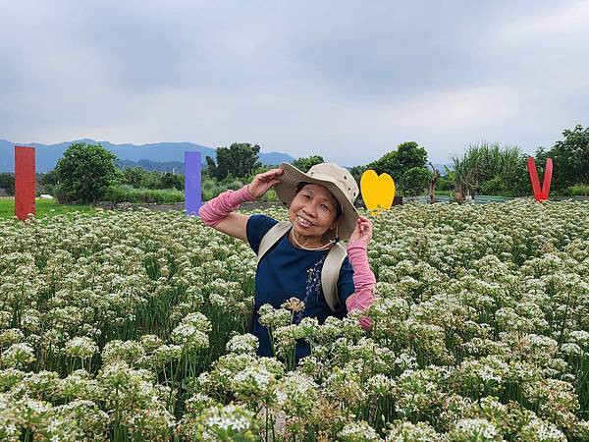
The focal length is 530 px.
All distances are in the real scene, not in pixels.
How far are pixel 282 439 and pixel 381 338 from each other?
3.94 ft

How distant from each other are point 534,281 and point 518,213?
252 inches

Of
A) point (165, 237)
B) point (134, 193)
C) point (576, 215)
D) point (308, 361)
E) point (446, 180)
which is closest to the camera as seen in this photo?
point (308, 361)

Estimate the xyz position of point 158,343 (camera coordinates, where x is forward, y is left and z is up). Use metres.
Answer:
(2.70, 0.69, -0.62)

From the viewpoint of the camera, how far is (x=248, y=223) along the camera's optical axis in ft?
13.8

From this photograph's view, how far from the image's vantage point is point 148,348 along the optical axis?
8.91ft

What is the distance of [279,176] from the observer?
13.0 ft

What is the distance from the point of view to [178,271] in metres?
5.63

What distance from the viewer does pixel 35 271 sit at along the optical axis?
4887 mm

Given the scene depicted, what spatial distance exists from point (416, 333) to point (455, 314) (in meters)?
0.66

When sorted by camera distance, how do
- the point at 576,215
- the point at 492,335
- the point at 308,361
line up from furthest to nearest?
the point at 576,215 > the point at 492,335 > the point at 308,361

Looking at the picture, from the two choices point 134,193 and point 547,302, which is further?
point 134,193

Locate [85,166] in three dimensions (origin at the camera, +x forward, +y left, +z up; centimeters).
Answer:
(2853, 1122, 293)

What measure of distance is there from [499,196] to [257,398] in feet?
119

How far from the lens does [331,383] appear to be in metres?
2.08

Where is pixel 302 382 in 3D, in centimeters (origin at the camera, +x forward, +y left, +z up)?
(188, -3, -57)

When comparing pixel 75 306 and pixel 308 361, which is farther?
pixel 75 306

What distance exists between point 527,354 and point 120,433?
6.77 feet

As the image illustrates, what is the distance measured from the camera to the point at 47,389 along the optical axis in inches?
79.5

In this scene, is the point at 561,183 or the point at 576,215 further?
the point at 561,183

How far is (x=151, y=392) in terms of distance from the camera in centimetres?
188

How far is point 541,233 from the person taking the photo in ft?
27.8

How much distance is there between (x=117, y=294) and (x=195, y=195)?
10.9m
